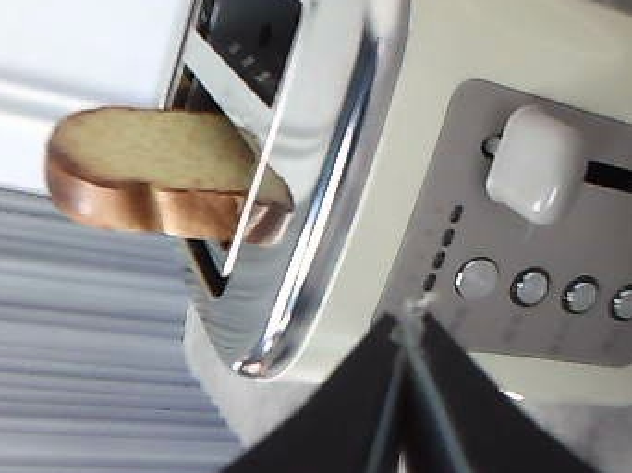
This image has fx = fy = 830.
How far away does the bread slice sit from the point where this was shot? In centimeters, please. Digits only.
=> 30.6
